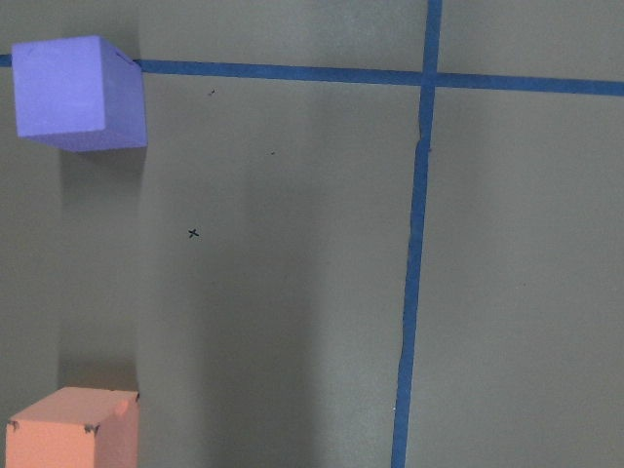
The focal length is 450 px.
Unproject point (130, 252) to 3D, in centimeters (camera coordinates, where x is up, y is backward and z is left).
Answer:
(-1.5, -34.3, 13.9)

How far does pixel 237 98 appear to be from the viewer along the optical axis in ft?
1.100

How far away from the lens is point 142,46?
13.36 inches

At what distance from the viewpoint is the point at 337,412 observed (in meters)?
0.335

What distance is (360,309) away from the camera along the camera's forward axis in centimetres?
33.2

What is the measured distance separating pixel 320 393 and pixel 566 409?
0.585 ft

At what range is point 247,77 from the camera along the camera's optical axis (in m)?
0.334

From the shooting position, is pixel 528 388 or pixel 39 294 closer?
pixel 528 388

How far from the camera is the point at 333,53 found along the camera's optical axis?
33.0 cm

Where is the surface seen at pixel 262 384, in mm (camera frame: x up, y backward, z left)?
(-114, -338, 38)

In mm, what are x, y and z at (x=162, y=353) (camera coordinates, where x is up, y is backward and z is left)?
(-92, -343, 115)

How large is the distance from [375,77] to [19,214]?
0.954 ft

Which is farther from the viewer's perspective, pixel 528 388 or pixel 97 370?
pixel 97 370

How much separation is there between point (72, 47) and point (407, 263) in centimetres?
26.4

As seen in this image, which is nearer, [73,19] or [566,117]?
[566,117]

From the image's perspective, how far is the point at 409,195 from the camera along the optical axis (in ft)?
1.077

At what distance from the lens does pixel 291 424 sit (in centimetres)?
33.7

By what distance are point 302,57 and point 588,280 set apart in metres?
0.262

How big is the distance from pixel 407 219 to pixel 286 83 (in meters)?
0.134

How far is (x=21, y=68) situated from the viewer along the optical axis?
0.285m

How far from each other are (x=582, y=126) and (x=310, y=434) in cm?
29.8
